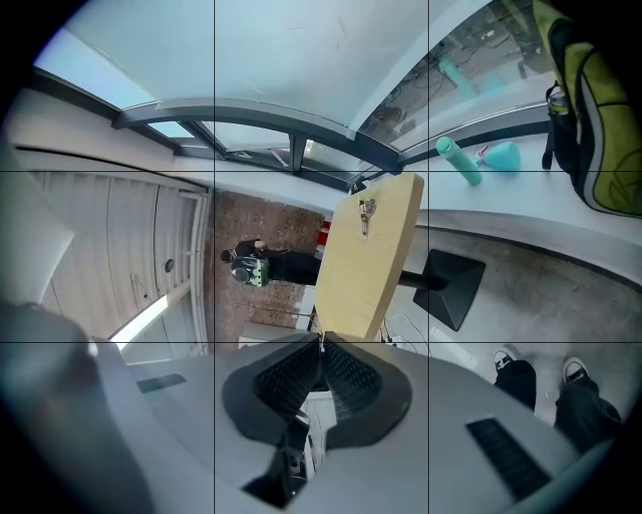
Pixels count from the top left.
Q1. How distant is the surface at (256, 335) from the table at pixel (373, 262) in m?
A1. 3.222 meters

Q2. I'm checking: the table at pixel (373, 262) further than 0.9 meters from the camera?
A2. no

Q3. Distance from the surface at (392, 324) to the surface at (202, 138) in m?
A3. 2.222 meters

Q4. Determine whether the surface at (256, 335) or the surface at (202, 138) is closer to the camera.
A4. the surface at (202, 138)

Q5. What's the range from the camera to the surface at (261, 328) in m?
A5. 3.041 meters

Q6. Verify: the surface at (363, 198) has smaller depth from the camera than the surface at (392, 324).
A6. yes

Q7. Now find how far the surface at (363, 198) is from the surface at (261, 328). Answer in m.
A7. 3.419 meters

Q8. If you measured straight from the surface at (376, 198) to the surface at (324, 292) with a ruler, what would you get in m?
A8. 0.497 meters

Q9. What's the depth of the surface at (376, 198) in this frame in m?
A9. 0.423 meters

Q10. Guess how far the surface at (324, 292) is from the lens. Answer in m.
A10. 0.742 meters

